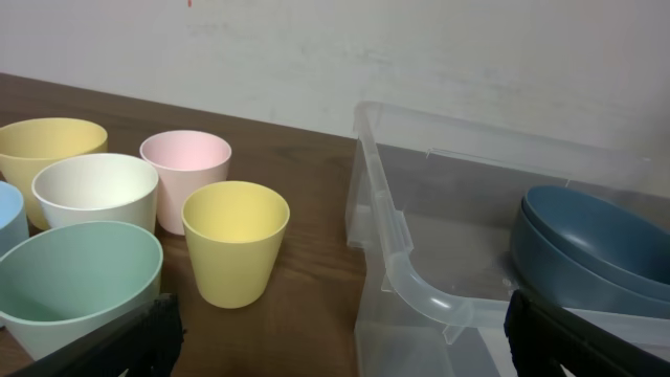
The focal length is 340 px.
1. In gripper-forward terms, how far away is the yellow cup at (236, 214) from the tips, in cm? Answer in JSON.
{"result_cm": 18.3}
2. camera to the blue bowl at (608, 239) distance pls
[cm] Answer in JSON.
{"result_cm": 39.4}
3. aim check on the yellow cup at (236, 214), tolerance 5 cm
Answer in JSON.
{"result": false}
4. How much left-right adjustment before the fingers are lined up with the blue bowl at (608, 239), in cm? Answer in JSON. Count right as positive.
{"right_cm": 31.7}
